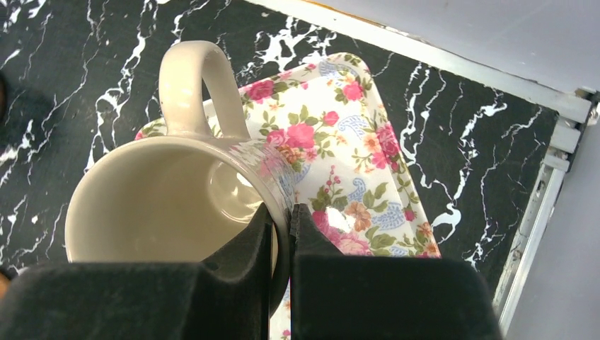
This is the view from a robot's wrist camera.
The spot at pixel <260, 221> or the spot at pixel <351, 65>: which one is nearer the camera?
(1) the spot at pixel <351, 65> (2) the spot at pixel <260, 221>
(2) the spot at pixel <260, 221>
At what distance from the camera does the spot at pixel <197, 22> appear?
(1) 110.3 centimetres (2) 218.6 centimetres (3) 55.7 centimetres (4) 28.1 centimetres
(4) 28.1 centimetres
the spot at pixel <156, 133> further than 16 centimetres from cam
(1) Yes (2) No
(1) Yes
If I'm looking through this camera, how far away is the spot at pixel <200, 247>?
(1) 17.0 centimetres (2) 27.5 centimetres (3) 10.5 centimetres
(1) 17.0 centimetres
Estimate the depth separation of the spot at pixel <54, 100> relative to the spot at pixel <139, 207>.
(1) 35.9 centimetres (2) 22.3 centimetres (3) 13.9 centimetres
(3) 13.9 centimetres
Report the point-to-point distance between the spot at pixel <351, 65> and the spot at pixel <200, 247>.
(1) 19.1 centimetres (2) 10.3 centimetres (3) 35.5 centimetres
(1) 19.1 centimetres
